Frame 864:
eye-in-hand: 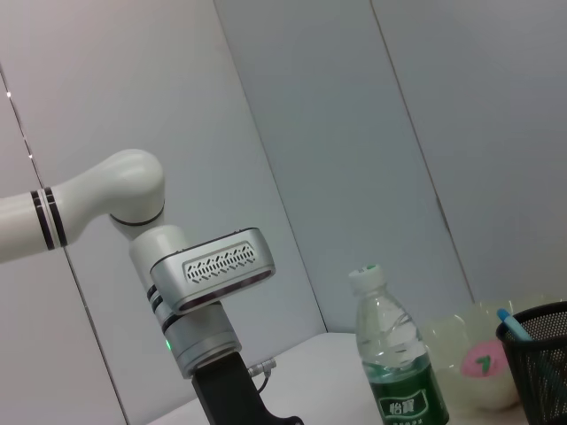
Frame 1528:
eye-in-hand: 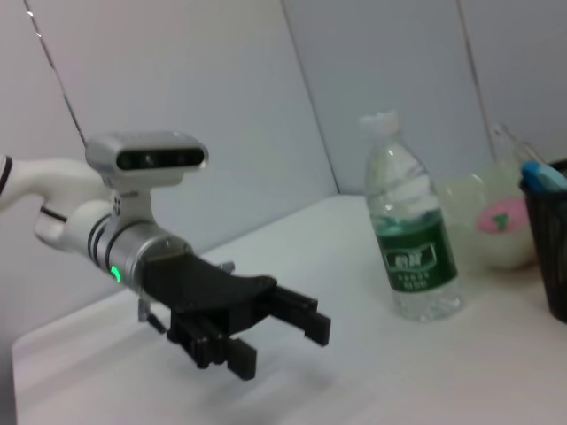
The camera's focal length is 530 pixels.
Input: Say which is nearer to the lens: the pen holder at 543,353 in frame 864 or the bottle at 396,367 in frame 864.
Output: The pen holder
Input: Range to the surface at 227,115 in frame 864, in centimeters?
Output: 102.2 centimeters
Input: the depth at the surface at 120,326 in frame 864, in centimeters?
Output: 88.0 centimeters
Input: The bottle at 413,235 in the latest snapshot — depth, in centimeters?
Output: 43.6 centimeters
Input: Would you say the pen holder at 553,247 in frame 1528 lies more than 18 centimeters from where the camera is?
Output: Yep
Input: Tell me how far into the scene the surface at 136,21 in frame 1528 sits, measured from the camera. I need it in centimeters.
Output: 84.8 centimeters
